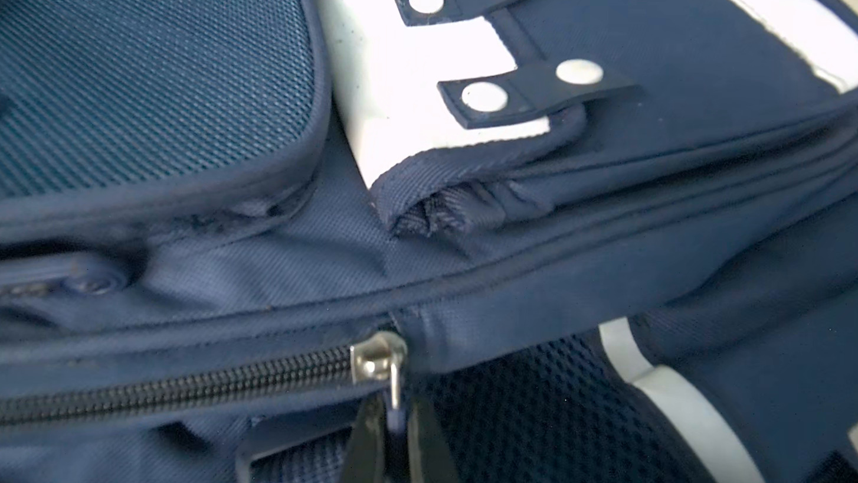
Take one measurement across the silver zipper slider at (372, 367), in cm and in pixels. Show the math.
Real span ≈ 1.2 cm
Opposite edges: (351, 365), (401, 371)
Span in pixels = √((401 − 351)² + (371 − 365)²) = 50 px
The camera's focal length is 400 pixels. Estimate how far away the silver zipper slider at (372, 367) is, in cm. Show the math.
Distance from the camera = focal length × real span / span in pixels = 400 × 1.2 / 50 = 9.6 cm
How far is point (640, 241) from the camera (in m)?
0.111
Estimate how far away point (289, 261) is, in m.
0.101
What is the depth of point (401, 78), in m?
0.128
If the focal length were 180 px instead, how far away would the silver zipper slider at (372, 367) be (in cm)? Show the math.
Distance from the camera = focal length × real span / span in pixels = 180 × 1.2 / 50 = 4.3 cm
